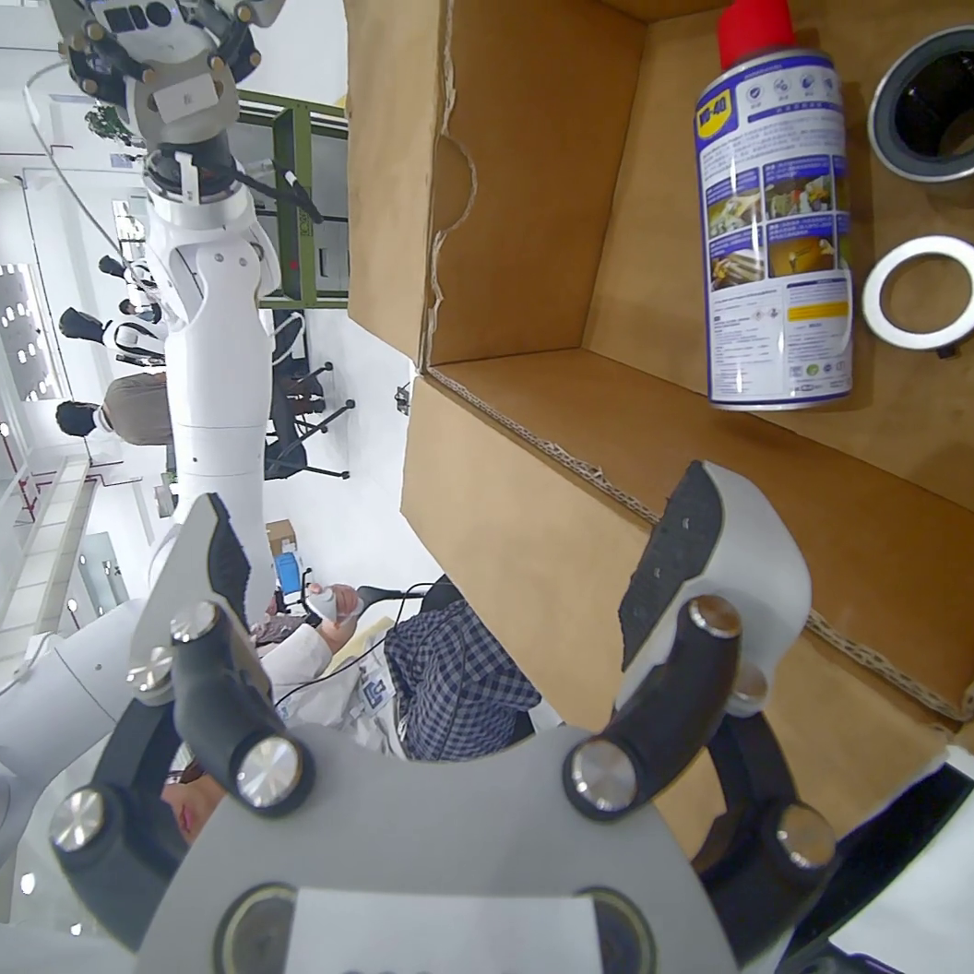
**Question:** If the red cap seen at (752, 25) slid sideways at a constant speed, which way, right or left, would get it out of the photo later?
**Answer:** Left

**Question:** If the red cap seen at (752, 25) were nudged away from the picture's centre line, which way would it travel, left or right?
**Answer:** Right

